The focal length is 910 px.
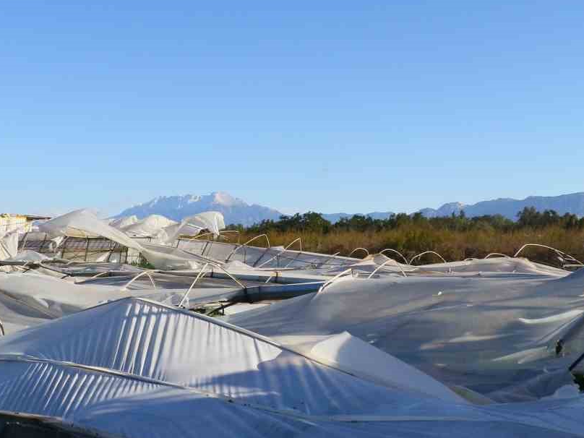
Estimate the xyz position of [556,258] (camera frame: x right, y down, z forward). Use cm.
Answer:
(601, 90, 2121)

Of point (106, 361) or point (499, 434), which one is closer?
point (499, 434)

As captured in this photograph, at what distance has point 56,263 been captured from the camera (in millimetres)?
17928

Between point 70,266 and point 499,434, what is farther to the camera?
point 70,266

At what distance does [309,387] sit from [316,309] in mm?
3796

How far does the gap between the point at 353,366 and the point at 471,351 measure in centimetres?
226

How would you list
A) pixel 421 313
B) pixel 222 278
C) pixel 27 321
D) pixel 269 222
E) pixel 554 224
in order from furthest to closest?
pixel 269 222, pixel 554 224, pixel 222 278, pixel 27 321, pixel 421 313

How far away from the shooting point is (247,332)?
6111 millimetres

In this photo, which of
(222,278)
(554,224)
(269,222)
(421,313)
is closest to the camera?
(421,313)

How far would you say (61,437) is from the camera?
525cm

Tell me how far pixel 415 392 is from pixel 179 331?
162 centimetres

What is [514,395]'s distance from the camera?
6.86 meters

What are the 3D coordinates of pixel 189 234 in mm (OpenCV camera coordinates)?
(-3155, 482, 27868)

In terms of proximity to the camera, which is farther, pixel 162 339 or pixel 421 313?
pixel 421 313

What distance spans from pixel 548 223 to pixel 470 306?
2157 centimetres

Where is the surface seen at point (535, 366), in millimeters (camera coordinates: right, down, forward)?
(1948, 1185, 7447)

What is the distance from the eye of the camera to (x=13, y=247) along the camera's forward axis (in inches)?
999

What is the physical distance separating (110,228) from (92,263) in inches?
212

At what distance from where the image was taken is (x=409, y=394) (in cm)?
514

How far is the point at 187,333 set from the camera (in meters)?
6.01

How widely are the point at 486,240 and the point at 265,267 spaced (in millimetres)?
8109

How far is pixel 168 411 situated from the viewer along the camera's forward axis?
5.08 metres

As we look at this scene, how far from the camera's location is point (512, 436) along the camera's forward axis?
4143mm
